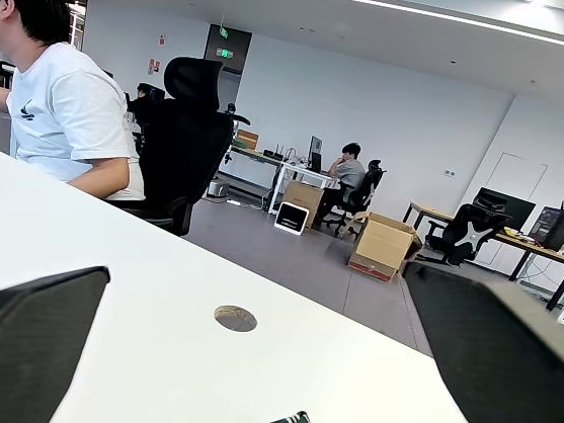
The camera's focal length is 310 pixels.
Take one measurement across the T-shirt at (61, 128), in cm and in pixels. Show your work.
True span ≈ 32.8 cm
Opposite edges: (14, 138), (125, 116)
Span in pixels = √((125 − 14)² + (138 − 116)²) = 113 px
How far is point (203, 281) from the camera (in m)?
0.41
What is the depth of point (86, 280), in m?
0.08
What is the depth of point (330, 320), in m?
0.40
